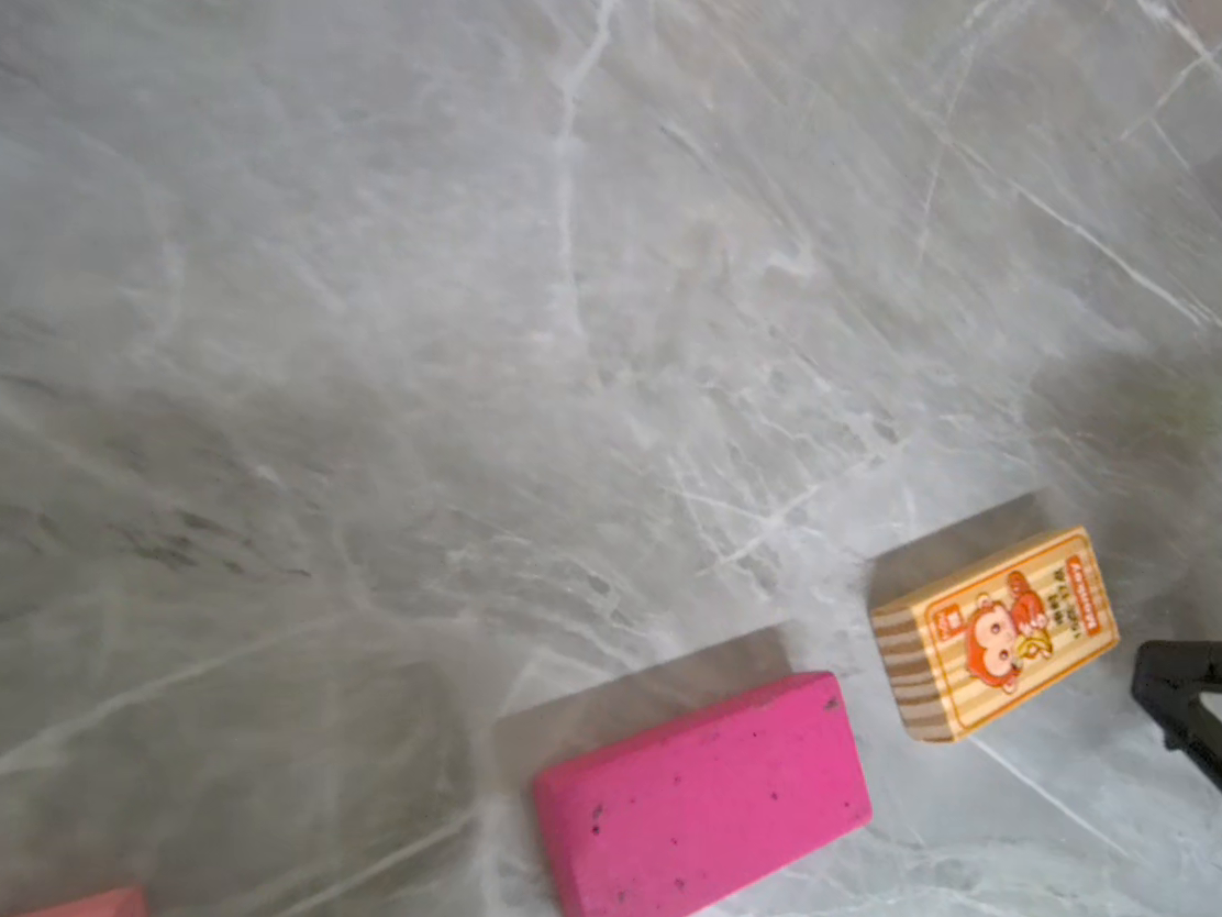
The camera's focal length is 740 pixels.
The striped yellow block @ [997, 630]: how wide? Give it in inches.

about 1.2 in

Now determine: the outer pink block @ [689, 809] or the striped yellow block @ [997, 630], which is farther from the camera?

the striped yellow block

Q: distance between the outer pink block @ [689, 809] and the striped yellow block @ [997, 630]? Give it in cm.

about 8.2 cm

